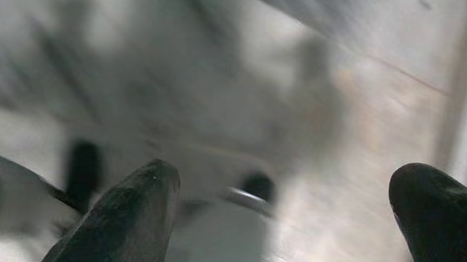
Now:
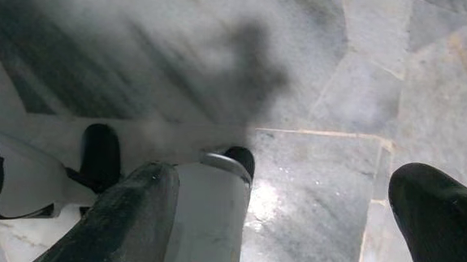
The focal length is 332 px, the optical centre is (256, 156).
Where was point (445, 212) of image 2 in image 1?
on the gripper
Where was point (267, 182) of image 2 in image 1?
hidden
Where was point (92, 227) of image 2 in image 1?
on the gripper
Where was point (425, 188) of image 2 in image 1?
on the gripper
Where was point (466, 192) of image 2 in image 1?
on the gripper
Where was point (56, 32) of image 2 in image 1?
out of view
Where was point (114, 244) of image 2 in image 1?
on the gripper
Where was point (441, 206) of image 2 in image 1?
on the gripper
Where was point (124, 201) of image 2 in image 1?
on the gripper
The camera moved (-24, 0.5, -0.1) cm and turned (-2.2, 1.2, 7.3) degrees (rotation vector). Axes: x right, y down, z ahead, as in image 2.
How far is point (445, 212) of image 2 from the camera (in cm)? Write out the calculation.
In image 1: it moves with the camera, so can't triangulate
Estimated depth ≈ 7.3 cm
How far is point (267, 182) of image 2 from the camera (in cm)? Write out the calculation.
In image 1: hidden, so can't triangulate
Estimated depth ≈ 63.0 cm
